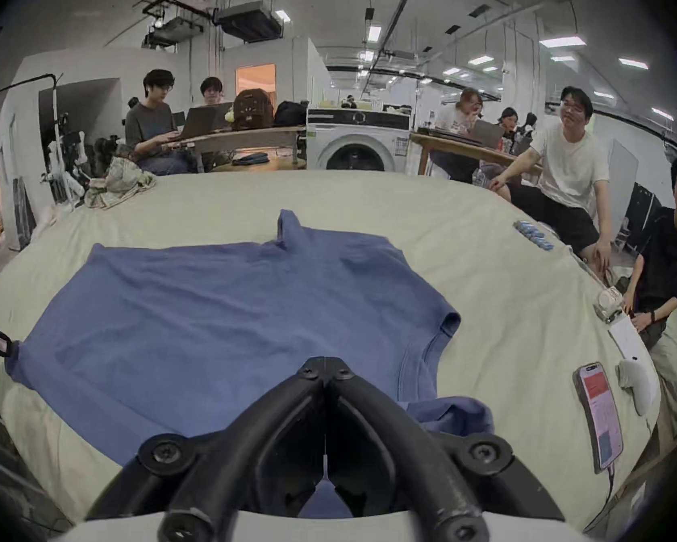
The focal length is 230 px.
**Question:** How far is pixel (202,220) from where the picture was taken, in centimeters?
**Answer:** Its depth is about 44.7 centimeters.

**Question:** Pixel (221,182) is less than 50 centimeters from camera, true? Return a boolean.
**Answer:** False

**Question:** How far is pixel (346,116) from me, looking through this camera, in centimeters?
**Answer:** 105.7 centimeters from the camera.

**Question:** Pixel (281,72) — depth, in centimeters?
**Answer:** 415.8 centimeters.

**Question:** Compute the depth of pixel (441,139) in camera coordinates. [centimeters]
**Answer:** That's 107.0 centimeters.

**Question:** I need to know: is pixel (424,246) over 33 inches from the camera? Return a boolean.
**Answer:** False

